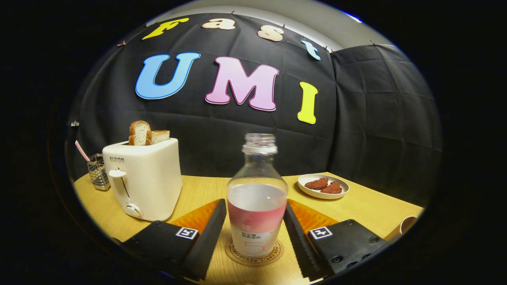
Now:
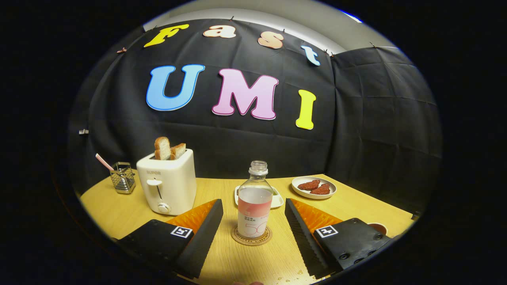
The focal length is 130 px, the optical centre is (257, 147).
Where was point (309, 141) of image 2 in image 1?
[311, 136]
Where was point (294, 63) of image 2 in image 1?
[294, 56]
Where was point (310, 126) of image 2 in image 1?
[313, 121]
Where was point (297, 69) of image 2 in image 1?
[297, 61]
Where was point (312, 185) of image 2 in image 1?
[320, 183]
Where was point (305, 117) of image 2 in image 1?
[307, 110]
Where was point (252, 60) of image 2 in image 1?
[251, 50]
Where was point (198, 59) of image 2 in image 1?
[194, 48]
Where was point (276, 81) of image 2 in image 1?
[276, 71]
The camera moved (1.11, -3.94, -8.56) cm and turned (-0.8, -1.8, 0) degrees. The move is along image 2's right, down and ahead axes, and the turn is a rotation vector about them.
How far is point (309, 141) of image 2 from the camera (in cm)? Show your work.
In image 1: (311, 136)
Lens distortion: small
Corrected for the turn = (311, 136) rotated by (0.8, 1.8, 0) degrees = (316, 134)
Disparity in x = 316 - 309 = 7 px, too small to triangulate
Depth by eye ≈ 84.6 cm
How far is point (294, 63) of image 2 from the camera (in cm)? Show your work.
In image 1: (294, 56)
Lens distortion: too large to triangulate
Depth by eye ≈ 72.2 cm
